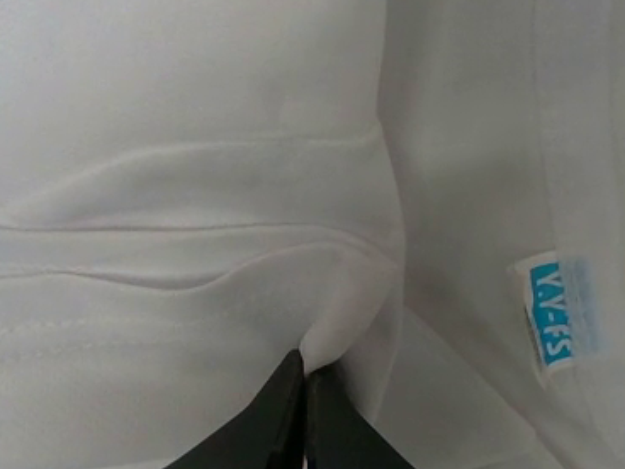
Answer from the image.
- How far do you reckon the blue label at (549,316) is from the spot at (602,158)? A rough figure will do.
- 3 centimetres
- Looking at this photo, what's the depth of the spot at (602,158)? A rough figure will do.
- 12 centimetres
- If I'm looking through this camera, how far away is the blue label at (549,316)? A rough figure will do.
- 13 centimetres
